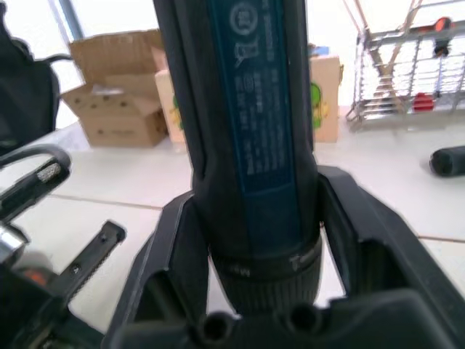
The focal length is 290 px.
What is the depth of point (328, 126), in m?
0.438
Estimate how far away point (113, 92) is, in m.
0.490
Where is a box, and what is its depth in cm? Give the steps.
Position in the image: (325, 67)
Edges: (325, 55), (327, 142)
Apparent span = √((327 − 325)² + (142 − 55)²) = 87 px
Physical span ≈ 12.6 cm
Depth = focal length × physical span ÷ apparent span = 290 × 12.6 ÷ 87 = 42.0 cm
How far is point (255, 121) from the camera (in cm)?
6.3
